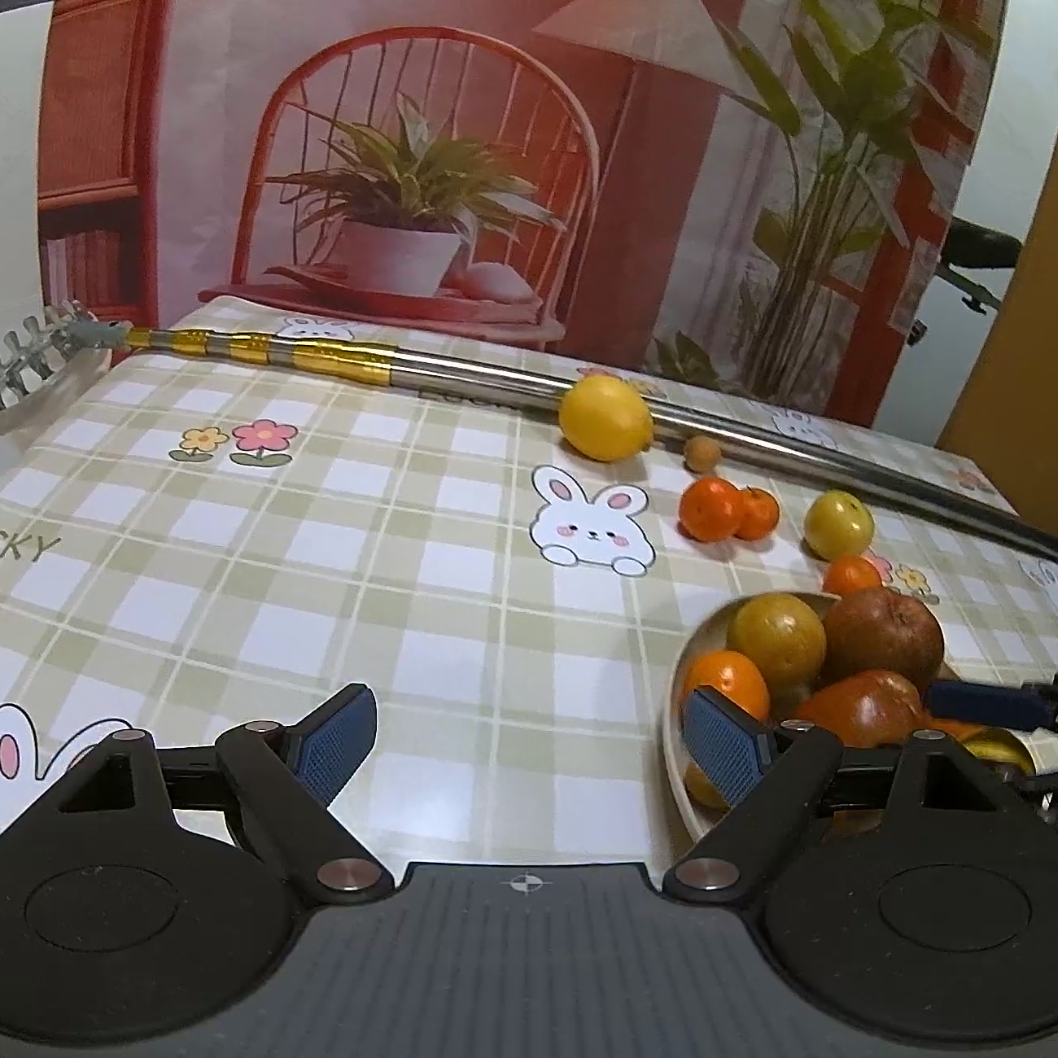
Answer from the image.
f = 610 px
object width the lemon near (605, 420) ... 5.5 cm
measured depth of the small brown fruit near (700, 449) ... 40.5 cm
